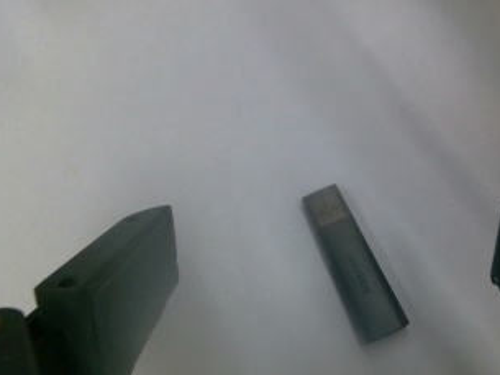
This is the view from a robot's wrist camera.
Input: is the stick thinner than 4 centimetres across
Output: Yes
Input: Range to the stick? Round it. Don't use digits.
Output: Fourteen centimetres
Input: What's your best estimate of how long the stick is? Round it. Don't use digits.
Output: Six centimetres
